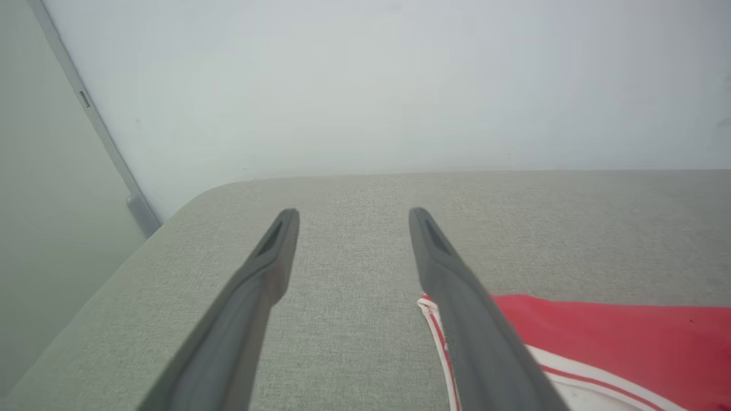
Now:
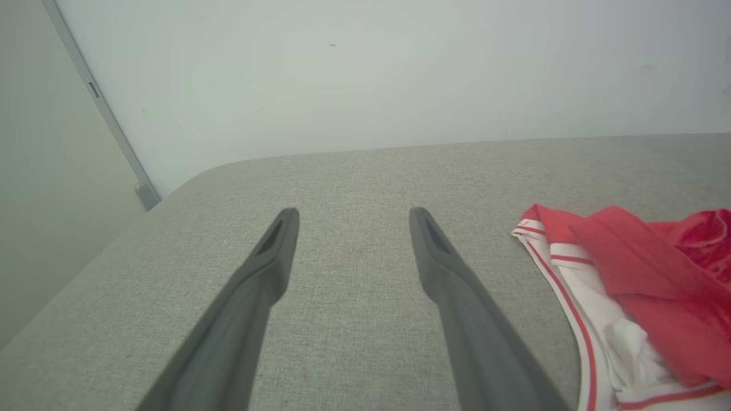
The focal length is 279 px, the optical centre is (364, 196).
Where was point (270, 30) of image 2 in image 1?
[276, 45]
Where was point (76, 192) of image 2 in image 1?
[64, 207]
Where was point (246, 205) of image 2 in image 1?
[257, 242]
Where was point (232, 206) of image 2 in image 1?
[241, 243]
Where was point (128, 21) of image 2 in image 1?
[123, 28]
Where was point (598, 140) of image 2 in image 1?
[607, 176]
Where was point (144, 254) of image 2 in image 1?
[150, 298]
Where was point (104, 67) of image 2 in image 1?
[95, 75]
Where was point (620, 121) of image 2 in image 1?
[621, 148]
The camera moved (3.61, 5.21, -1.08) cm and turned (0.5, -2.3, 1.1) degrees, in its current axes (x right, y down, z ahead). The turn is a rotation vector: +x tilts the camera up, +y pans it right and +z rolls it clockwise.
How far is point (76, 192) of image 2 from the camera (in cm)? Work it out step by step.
Same point in image 1: (64, 207)
Lens distortion: too large to triangulate
Estimated depth ≈ 62.1 cm
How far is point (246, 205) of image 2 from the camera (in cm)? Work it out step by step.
Same point in image 1: (257, 242)
Lens distortion: small
Without the rotation = (257, 242) rotated by (-0.5, 2.3, -1.1) degrees = (270, 246)
Disparity in y = 246 - 205 = 41 px
Pixels from centre = 246 - 196 = 50 px
Depth = (focal length * move down - pixels from centre * move ahead) / disparity = (279 * 5.21 - 50 * (-1.08)) / 41 = (1453.59 - (-54)) / 41 = 1507.59 / 41 = 36.8 cm
